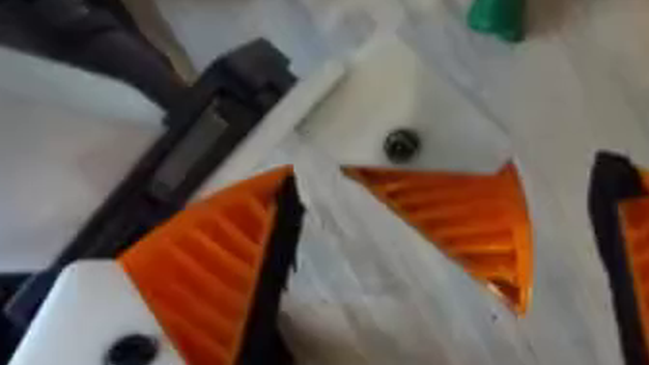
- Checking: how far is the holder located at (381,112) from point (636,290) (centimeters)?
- Looks like 10.4 cm.
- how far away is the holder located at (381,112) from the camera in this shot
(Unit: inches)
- It's roughly 8.2 in from the lens.
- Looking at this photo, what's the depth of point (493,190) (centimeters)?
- Point (493,190) sits about 21.6 cm away.
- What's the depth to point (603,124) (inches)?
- The depth is 14.6 in.
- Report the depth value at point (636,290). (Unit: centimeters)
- 12.2 cm.
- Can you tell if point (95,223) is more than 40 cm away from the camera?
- No.
